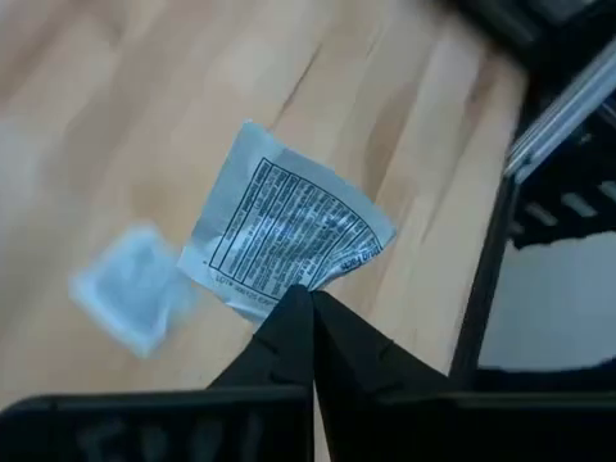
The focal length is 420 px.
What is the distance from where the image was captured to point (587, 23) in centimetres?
35.1

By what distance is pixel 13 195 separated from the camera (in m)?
0.188

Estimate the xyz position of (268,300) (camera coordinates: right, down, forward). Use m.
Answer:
(-0.011, 0.019, 0.111)

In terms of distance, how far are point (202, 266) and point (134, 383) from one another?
12.1 centimetres

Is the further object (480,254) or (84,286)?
(480,254)

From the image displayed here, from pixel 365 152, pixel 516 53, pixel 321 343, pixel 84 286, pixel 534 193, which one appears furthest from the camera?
pixel 534 193

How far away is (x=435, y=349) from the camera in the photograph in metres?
0.280

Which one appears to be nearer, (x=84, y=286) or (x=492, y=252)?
(x=84, y=286)

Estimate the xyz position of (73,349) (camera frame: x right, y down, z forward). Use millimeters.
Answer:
(-110, 56, 186)

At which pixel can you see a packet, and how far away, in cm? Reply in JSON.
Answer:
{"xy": [293, 238], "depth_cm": 10.4}

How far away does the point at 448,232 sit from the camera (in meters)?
0.307

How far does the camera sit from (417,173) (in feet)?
1.001

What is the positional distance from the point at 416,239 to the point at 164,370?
183 millimetres

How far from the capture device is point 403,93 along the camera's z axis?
1.036ft

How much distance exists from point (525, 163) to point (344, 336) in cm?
33.4

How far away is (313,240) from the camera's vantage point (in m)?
0.103

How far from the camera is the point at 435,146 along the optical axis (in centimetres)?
31.9

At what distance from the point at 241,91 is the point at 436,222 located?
162 mm
